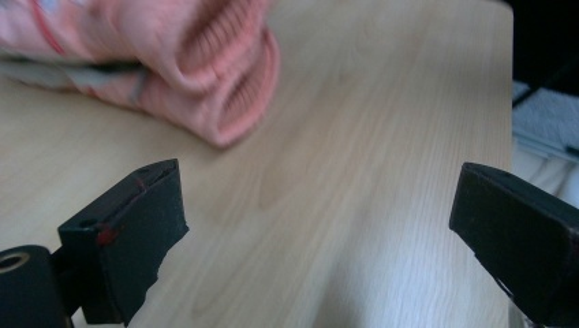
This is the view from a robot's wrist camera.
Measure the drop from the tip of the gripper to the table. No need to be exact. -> I'd estimate 47 mm.
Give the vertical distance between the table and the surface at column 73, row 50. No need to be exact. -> It's 42 mm up.
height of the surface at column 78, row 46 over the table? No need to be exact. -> It's 44 mm up.
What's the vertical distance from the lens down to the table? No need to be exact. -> The camera is at 141 mm.
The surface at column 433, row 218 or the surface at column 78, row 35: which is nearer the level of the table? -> It's the surface at column 433, row 218.
